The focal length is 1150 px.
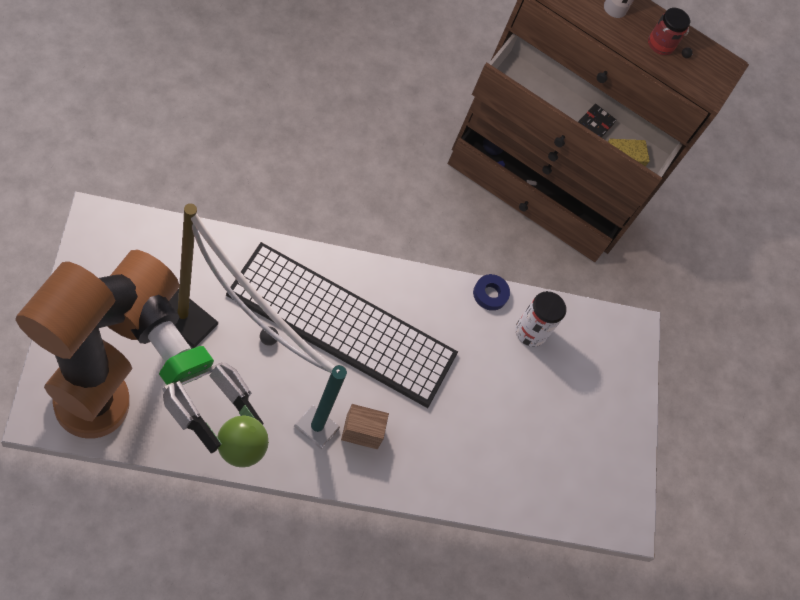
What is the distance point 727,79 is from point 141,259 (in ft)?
5.373

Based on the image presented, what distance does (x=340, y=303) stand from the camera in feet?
7.153

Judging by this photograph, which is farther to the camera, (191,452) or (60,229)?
(60,229)

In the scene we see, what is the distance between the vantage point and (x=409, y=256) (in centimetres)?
326.9

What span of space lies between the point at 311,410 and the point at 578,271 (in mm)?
1478

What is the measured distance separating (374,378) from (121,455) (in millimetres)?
477

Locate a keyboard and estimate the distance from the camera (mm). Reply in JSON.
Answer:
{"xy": [347, 325], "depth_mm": 2164}

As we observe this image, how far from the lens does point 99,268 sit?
2.131 metres

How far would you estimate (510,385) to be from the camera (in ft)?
7.208

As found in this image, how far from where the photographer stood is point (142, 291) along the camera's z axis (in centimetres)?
178.3

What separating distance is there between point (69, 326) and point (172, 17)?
202.4 cm

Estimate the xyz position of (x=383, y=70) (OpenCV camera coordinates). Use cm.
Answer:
(-5.1, -70.5, 352.8)

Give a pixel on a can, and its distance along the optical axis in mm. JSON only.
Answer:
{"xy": [540, 318], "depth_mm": 2136}

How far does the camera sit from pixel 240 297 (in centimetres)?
214.8

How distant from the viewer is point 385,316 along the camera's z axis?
218.8cm

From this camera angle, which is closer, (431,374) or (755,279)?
(431,374)

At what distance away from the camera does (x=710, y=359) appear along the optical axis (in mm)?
3322

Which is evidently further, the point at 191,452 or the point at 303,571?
the point at 303,571

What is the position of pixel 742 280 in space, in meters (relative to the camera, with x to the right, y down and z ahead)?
(1.032, -0.059, 3.462)
